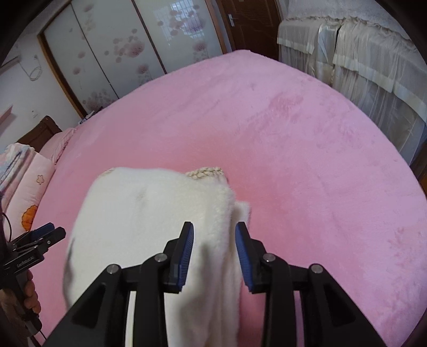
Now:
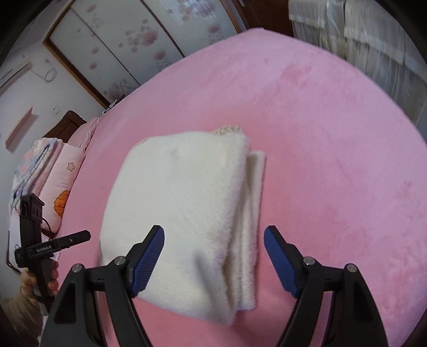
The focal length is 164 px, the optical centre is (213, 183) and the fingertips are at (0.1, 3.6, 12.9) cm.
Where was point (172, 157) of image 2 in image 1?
[139, 202]
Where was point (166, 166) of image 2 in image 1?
[132, 212]
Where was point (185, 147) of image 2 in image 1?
[155, 190]
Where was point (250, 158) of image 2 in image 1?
[232, 214]
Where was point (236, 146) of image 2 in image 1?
[218, 203]
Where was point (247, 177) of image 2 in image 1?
[229, 241]
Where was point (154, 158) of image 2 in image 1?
[118, 197]
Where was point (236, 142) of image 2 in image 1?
[218, 196]
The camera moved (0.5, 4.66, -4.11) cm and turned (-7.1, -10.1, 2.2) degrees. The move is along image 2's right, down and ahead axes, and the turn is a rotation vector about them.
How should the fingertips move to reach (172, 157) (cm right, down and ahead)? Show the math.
Match in image 1: (139, 202)
Lens distortion: too large to triangulate
Depth by eye: about 27.2 cm
Right of the camera: about -7.1 cm
Down from the camera: about -4.5 cm
Offset = (right, down, depth) - fingertips = (-7.1, -4.5, 27.2) - (0.1, 3.6, 12.9) = (-7.2, -8.1, 14.3) cm
Is that point where the fingertips would close? no
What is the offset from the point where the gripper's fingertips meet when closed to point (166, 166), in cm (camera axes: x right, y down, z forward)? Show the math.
Match in image 1: (132, 212)
Lens distortion: too large to triangulate
Depth by eye: about 26.6 cm
Right of the camera: about -8.0 cm
Down from the camera: about -3.0 cm
Offset = (right, down, depth) - fingertips = (-8.0, -3.0, 26.6) - (0.1, 3.6, 12.9) = (-8.1, -6.6, 13.7) cm
Is that point where the fingertips would close? no
